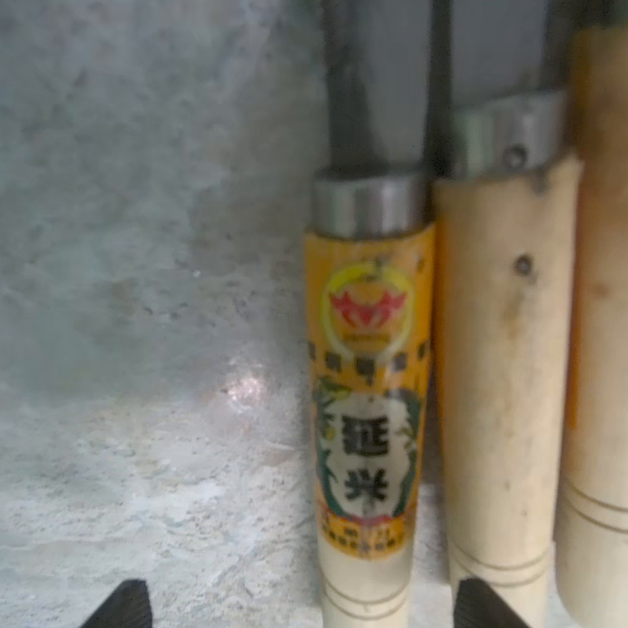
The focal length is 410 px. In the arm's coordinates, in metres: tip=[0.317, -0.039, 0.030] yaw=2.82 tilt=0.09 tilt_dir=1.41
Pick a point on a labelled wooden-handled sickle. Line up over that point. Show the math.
Labelled wooden-handled sickle: pixel (366, 431)
Where the gripper would land: (299, 511)
Gap right in the picture ≈ 0.012 m
Gap up in the picture ≈ 0.045 m
Picture right, in the arm's axes = (cos(yaw), sin(yaw)) = (cos(2.82), sin(2.82)) = (-0.949, 0.316)
Picture up, in the arm's axes = (-sin(yaw), cos(yaw)) = (-0.316, -0.949)
Move = gap right × picture right + gap up × picture up = 0.012 × (-0.949, 0.316) + 0.045 × (-0.316, -0.949) = (-0.026, -0.039) m
New position = tip + move = (0.317, -0.039) + (-0.026, -0.039) = (0.291, -0.078) m
Distance to move = √((-0.026)² + (-0.039)²) = 0.047 m
Lined up before moving (within 0.02 m)? 0.047 ≥ 0.02, so no
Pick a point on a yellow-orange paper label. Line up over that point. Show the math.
Yellow-orange paper label: pixel (366, 394)
Where the gripper would land: (299, 511)
Gap right in the picture ≈ 0.012 m
Gap up in the picture ≈ 0.052 m
Picture right, in the arm's axes = (cos(yaw), sin(yaw)) = (cos(2.82), sin(2.82)) = (-0.949, 0.316)
Picture up, in the arm's axes = (-sin(yaw), cos(yaw)) = (-0.316, -0.949)
Move = gap right × picture right + gap up × picture up = 0.012 × (-0.949, 0.316) + 0.052 × (-0.316, -0.949) = (-0.028, -0.046) m
New position = tip + move = (0.317, -0.039) + (-0.028, -0.046) = (0.289, -0.085) m
Distance to move = √((-0.028)² + (-0.046)²) = 0.054 m
Lined up before moving (within 0.02 m)? 0.054 ≥ 0.02, so no
